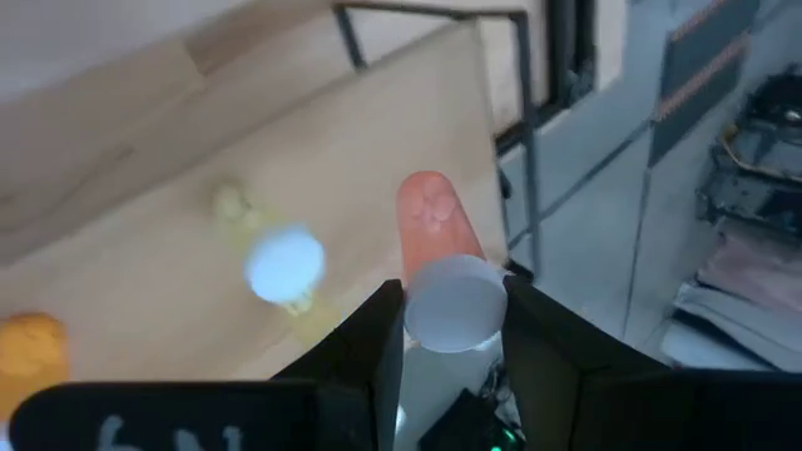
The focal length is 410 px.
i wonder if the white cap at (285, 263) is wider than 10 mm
yep
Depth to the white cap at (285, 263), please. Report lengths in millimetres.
roughly 131 mm
